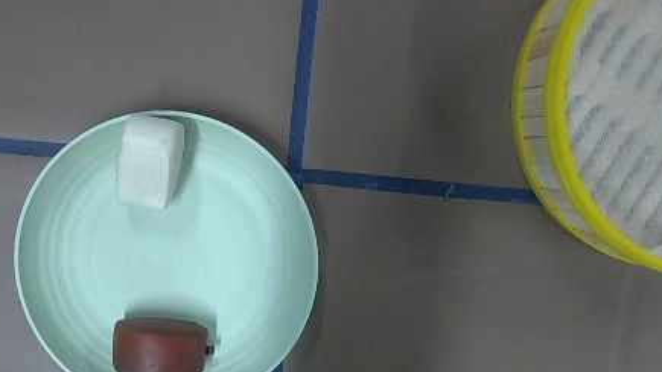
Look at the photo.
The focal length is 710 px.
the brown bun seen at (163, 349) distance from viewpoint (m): 0.459
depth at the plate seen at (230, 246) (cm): 49.0
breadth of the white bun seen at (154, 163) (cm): 3.9
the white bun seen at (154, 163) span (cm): 5.7
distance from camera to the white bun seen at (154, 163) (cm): 44.5
